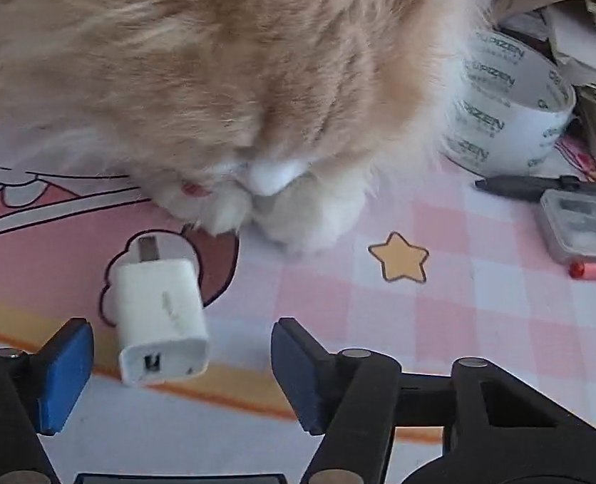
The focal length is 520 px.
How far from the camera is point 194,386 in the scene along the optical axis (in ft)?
0.522

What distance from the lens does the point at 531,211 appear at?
244 mm

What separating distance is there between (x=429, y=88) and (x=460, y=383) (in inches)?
3.74

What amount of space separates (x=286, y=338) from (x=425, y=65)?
0.286 ft

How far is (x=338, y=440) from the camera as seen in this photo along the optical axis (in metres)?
0.071

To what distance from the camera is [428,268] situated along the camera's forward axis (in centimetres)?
20.8

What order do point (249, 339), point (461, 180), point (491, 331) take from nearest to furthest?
point (249, 339), point (491, 331), point (461, 180)

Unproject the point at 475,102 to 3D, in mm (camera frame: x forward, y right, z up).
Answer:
(234, 85, 62)

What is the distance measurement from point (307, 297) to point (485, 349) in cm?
7.1

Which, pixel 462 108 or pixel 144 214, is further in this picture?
pixel 462 108

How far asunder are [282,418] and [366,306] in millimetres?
53

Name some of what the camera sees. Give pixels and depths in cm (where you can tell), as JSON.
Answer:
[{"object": "small white charger", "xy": [160, 317], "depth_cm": 14.3}, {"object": "tape roll", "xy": [512, 109], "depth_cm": 22.8}, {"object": "long-haired cat", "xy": [199, 13]}]

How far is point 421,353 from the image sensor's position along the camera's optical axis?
0.599 ft

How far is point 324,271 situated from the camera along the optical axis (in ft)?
0.648

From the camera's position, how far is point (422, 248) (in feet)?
0.705

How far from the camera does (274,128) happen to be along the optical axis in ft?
0.483

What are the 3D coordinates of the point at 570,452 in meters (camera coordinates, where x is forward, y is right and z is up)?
(0.065, 0.040, -0.030)

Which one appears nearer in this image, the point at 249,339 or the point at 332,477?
the point at 332,477
